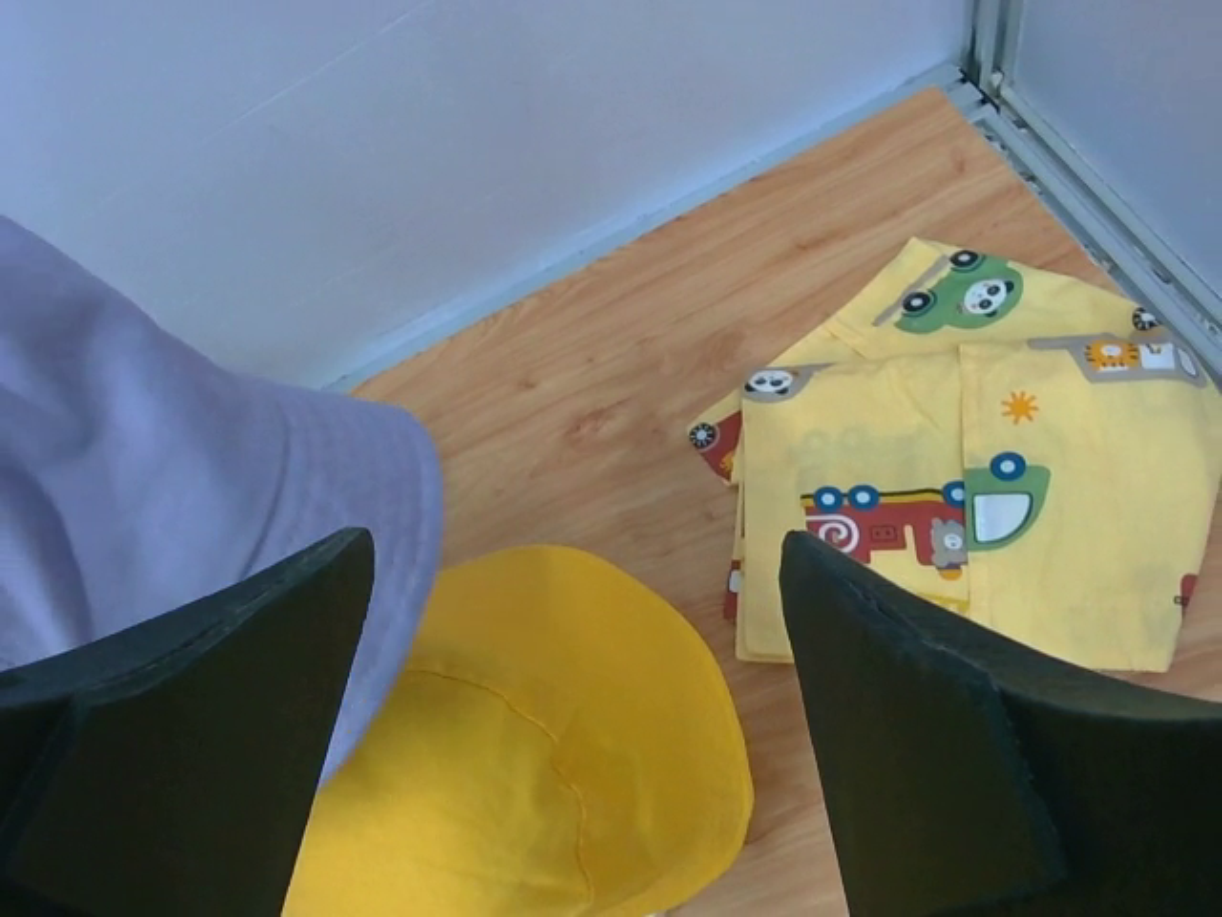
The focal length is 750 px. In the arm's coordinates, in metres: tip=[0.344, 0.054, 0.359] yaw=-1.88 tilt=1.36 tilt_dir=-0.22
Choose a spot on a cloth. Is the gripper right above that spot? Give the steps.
Cloth: pixel (974, 478)
Where the gripper would land: (808, 736)
Offset right in the image ≈ 0.118 m
Offset up in the image ≈ 0.137 m
Image right, in the arm's axes = (cos(yaw), sin(yaw)) = (cos(-1.88), sin(-1.88)) = (-0.304, -0.953)
Image up, in the arm's axes = (-sin(yaw), cos(yaw)) = (0.953, -0.304)
Move = offset right · image right + offset up · image up = 0.118 · (-0.304, -0.953) + 0.137 · (0.953, -0.304) = (0.095, -0.154) m
Goal = tip + move = (0.344, 0.054) + (0.095, -0.154) = (0.439, -0.100) m
Distance to move = √(0.095² + (-0.154)²) = 0.181 m
Lined up (within 0.02 m)? 0.181 ≥ 0.02, so no
